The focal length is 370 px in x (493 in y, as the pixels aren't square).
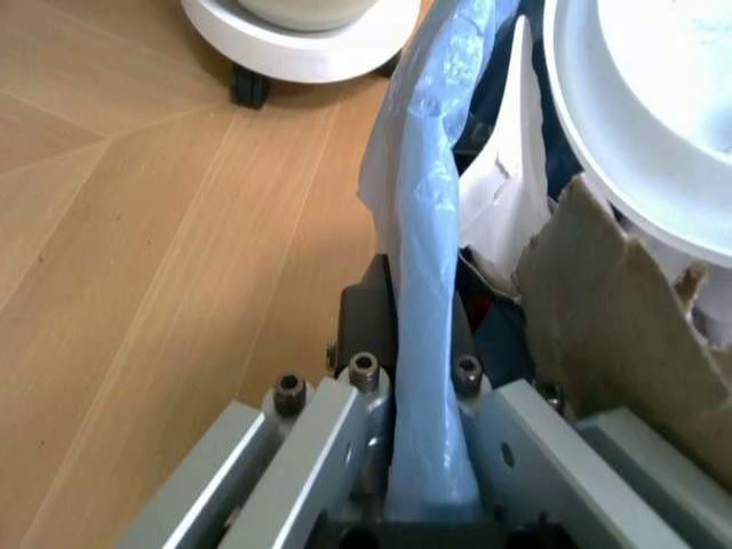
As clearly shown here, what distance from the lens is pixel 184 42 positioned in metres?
0.607

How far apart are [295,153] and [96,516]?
0.408 meters

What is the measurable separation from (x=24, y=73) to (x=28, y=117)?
0.225 feet

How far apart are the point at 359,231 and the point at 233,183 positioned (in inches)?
7.31

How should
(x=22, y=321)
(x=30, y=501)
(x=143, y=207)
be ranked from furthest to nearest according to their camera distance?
(x=143, y=207), (x=22, y=321), (x=30, y=501)

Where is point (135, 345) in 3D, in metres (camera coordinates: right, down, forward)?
(-0.264, 0.061, 0.427)

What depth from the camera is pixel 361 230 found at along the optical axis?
529mm

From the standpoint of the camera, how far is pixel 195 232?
48.9cm

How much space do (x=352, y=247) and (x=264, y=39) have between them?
0.237 metres

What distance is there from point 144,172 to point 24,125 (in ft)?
0.573

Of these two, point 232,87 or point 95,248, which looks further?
point 232,87

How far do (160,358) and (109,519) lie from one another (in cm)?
12.8

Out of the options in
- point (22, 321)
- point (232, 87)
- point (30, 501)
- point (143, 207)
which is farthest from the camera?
point (232, 87)

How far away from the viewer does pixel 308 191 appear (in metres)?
0.538

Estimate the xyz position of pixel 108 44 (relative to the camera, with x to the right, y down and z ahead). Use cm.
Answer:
(-40.5, -27.7, 58.4)

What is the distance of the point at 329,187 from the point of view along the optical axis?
548 mm

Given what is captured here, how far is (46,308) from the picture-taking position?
0.427 meters

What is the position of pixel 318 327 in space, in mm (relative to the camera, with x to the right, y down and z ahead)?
(-56, 49, 469)

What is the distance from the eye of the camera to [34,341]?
41.3cm

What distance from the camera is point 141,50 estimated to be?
23.18 inches

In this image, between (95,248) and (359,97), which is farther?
(359,97)

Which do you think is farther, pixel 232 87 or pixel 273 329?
pixel 232 87

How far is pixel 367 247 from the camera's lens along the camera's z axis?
0.519 m
